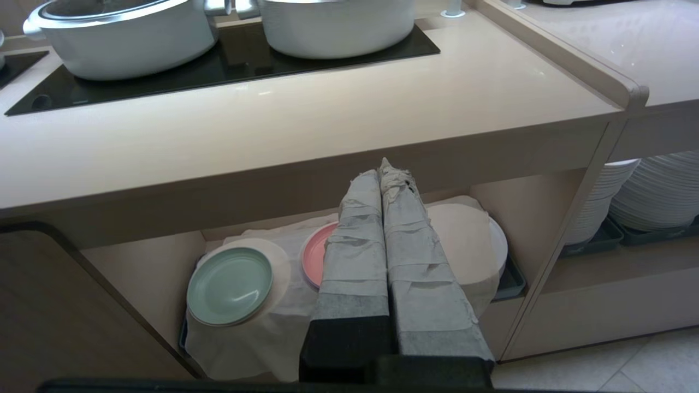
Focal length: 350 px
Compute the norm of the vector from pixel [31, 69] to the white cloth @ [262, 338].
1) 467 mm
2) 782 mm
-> 2) 782 mm
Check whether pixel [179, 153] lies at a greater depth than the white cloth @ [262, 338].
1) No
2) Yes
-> 1) No
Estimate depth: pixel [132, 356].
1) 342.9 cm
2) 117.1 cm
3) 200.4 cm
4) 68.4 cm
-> 4) 68.4 cm
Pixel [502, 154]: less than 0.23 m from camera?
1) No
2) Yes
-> 1) No
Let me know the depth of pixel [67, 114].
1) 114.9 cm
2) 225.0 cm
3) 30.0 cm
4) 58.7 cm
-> 4) 58.7 cm
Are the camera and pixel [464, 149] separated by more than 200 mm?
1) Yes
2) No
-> 1) Yes
